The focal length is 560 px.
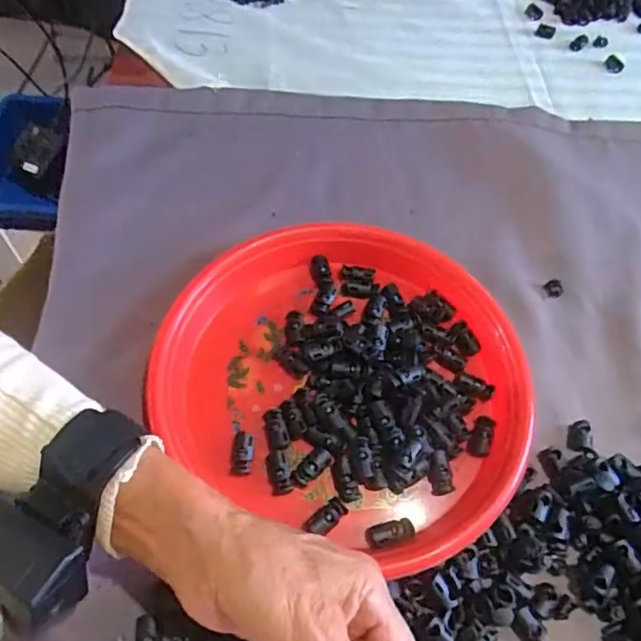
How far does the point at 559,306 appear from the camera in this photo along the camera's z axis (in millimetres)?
455

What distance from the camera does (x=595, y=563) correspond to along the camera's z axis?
1.154 feet

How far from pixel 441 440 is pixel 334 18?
0.505m

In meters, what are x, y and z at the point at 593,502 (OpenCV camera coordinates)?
(0.175, 0.117, 0.359)

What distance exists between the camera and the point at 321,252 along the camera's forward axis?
0.455m

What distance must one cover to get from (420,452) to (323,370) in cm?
8.6

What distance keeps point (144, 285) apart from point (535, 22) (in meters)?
0.548

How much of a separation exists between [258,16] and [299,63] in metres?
0.091

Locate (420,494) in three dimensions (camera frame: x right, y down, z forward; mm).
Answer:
(66, 115, 370)

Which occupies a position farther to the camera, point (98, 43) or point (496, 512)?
point (98, 43)

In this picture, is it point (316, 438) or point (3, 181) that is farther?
point (3, 181)

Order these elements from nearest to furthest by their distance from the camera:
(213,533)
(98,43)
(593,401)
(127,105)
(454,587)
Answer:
(213,533)
(454,587)
(593,401)
(127,105)
(98,43)

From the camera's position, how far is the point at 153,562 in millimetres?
262

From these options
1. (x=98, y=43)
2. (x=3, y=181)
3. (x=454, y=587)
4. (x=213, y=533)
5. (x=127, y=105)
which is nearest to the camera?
(x=213, y=533)

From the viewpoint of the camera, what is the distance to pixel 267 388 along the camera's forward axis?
0.401m

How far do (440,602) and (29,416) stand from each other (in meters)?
0.250

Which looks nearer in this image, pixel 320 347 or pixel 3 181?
pixel 320 347

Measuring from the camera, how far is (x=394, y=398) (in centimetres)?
38.0

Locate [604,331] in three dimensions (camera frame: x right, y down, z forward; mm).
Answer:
(225, 9, 444)

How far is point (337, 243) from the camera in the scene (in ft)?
1.486

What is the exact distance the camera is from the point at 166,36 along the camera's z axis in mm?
616

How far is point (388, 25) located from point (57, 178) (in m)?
0.563

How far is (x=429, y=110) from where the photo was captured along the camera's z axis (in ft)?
1.826
